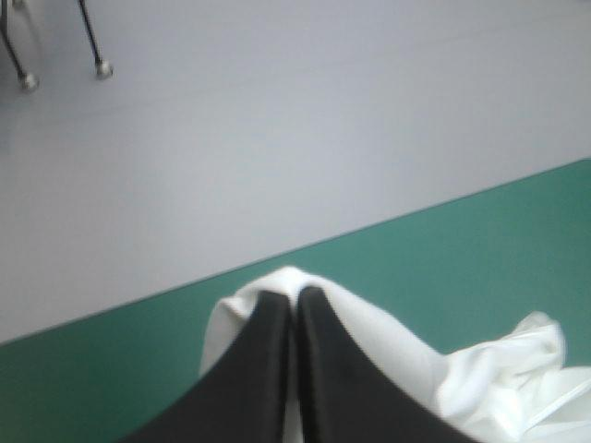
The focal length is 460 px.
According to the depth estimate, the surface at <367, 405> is 6.7 centimetres from the camera.
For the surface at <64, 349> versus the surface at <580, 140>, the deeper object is the surface at <580, 140>.
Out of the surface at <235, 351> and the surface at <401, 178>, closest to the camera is the surface at <235, 351>.
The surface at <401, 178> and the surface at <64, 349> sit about 56.1 centimetres from each other.
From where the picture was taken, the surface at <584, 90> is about 97.6 centimetres away.
